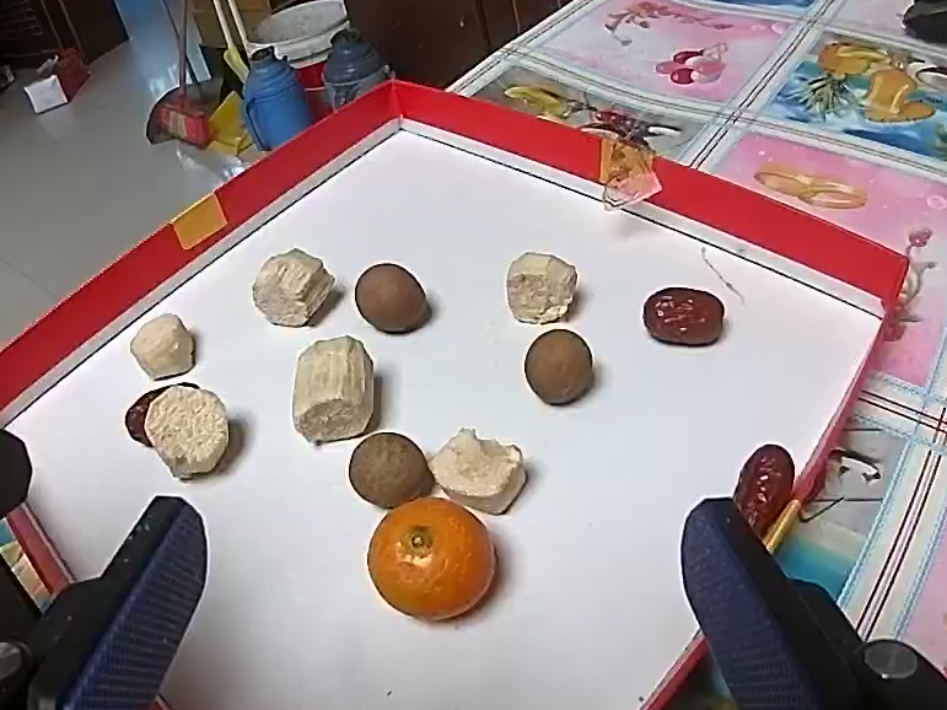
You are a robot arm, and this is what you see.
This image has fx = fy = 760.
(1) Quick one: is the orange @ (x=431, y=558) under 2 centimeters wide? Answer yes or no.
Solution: no
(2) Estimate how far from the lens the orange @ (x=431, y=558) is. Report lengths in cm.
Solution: 18 centimeters
